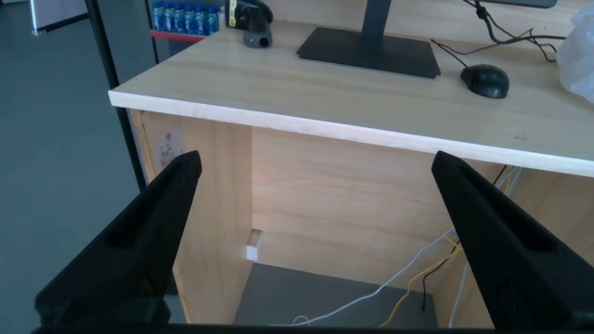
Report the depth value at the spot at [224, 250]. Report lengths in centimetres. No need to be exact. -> 81
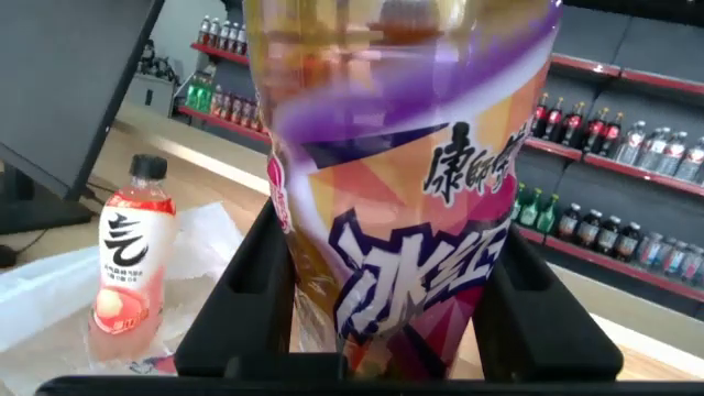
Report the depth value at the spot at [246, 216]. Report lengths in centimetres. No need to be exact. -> 62
